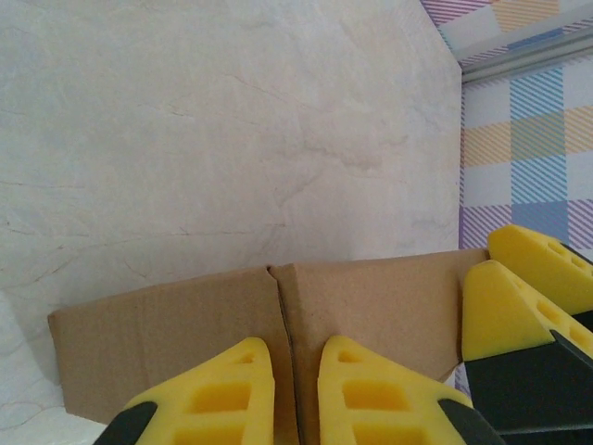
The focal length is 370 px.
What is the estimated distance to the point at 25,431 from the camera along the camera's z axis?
6.46 inches

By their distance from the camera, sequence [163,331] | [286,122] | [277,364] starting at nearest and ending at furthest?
[277,364] → [163,331] → [286,122]

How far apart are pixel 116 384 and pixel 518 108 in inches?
32.82

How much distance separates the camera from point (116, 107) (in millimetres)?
197

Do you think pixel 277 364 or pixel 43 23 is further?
pixel 43 23

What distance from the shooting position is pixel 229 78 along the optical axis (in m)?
0.254

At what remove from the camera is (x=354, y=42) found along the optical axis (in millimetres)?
374

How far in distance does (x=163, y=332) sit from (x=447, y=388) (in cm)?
9.6

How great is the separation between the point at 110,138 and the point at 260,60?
135mm

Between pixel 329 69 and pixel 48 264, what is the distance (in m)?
0.280

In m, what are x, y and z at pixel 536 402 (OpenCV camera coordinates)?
(0.091, 0.066, 0.133)

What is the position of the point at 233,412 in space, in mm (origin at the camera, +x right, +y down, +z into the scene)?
(-10, 31, 60)

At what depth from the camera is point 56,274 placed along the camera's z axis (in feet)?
0.572

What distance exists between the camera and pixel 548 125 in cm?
68.1

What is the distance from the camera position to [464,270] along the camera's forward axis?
0.181 meters

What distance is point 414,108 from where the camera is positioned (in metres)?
0.476

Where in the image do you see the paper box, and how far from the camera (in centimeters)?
(167, 324), 12.5 centimeters

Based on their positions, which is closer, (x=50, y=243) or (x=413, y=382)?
(x=413, y=382)
